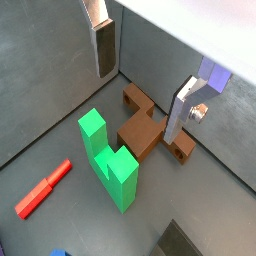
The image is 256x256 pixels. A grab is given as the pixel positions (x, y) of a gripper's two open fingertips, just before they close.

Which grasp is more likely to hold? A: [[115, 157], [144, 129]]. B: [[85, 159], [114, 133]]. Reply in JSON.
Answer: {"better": "B", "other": "finger_hits_object"}

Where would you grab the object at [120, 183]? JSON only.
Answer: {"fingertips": [[85, 166], [119, 136]]}

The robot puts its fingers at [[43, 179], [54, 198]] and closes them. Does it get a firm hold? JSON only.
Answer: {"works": true}

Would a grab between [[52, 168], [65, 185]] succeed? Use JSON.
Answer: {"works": true}

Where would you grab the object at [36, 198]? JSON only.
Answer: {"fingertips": [[43, 175], [52, 205]]}

